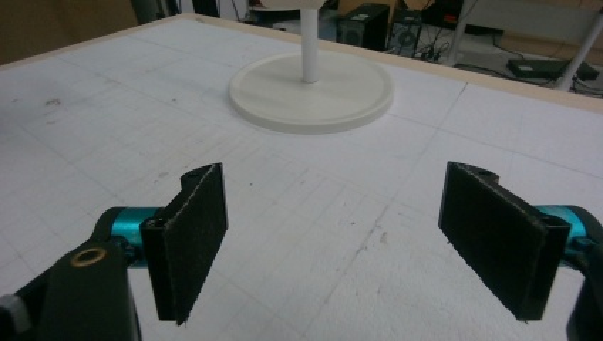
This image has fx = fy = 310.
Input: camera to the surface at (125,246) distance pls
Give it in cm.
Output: ~7.2cm
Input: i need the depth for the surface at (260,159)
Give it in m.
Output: ~0.295m
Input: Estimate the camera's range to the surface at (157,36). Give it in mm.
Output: ~585mm
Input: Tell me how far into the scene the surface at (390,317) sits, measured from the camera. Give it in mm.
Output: ~181mm
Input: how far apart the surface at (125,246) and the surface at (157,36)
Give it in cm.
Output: ~62.7cm
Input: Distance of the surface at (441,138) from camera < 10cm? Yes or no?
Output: no
